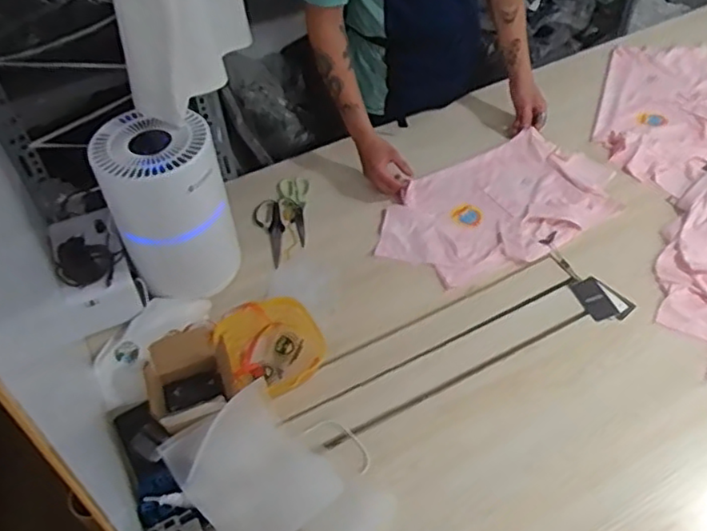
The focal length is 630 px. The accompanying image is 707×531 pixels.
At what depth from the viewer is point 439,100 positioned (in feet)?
5.019

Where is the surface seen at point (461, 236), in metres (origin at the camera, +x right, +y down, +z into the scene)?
(0.215, -0.058, 1.270)

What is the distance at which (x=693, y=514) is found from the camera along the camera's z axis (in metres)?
0.901

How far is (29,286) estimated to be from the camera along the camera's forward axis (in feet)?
3.691

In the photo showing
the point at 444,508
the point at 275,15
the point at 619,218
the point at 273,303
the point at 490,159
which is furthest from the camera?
the point at 275,15

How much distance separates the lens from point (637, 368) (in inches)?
42.11

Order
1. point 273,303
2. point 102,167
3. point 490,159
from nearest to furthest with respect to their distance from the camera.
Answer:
point 102,167, point 273,303, point 490,159

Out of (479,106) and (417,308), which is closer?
(417,308)

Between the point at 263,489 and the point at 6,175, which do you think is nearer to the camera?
the point at 263,489

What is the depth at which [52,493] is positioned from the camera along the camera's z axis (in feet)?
5.812

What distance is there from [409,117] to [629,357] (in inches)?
29.52

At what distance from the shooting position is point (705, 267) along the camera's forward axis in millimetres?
1186

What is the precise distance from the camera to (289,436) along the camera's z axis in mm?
1010

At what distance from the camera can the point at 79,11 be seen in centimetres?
100.5

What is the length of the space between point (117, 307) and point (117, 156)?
27.9cm

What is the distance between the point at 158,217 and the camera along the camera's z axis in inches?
40.92

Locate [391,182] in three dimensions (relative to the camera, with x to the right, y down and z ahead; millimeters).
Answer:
(80, -175, 1342)

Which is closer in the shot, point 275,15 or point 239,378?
point 239,378

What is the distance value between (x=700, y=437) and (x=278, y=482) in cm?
65.2

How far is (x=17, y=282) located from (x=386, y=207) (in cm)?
71.2

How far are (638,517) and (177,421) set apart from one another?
2.226 ft

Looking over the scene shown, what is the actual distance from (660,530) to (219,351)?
710 mm

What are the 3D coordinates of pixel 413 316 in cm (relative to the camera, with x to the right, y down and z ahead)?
(11.0, 9.2, 115.2)
